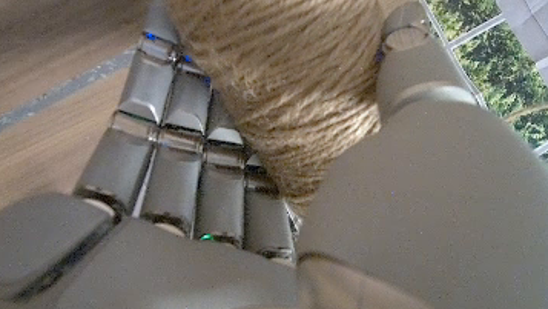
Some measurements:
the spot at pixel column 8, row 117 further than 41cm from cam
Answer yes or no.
No.
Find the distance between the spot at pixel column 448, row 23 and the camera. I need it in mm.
555mm.
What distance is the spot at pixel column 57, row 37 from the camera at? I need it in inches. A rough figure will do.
7in.
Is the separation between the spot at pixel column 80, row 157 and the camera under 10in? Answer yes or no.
No.
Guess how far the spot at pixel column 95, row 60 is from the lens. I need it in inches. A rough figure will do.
8in.
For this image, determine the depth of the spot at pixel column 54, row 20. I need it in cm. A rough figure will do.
16cm.
